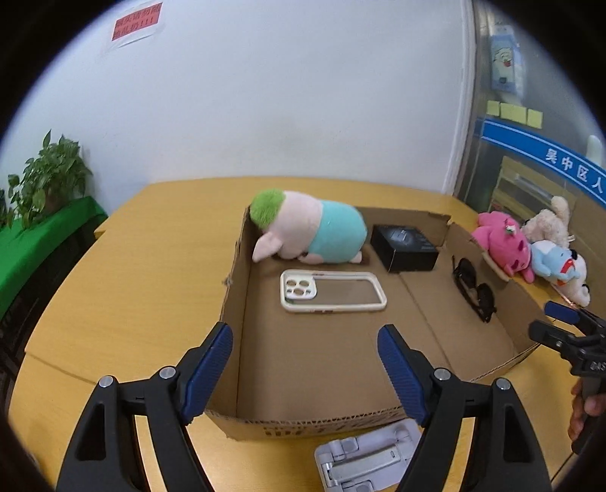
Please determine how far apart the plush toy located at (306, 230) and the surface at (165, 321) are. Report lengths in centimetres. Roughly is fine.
~24 cm

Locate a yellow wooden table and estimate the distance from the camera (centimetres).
(144, 265), 35 cm

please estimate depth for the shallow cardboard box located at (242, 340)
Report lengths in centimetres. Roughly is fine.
~26 cm

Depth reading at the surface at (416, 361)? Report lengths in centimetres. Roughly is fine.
~8 cm

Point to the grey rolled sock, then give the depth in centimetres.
I don't see the grey rolled sock anywhere in the frame.

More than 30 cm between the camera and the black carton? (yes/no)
yes

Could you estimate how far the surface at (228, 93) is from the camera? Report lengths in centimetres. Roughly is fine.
~61 cm

